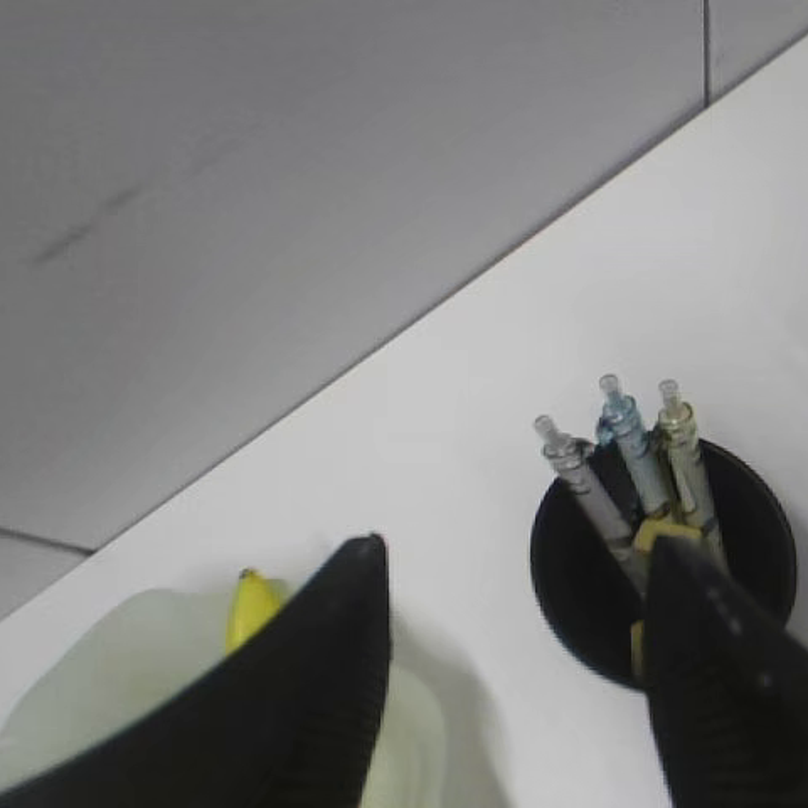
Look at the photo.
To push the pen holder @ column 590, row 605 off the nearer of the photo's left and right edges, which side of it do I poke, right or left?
left

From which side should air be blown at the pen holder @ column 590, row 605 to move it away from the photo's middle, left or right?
left

